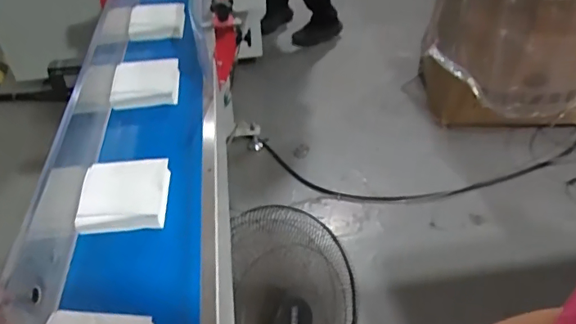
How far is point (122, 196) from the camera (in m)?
0.641
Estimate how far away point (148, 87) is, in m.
0.841
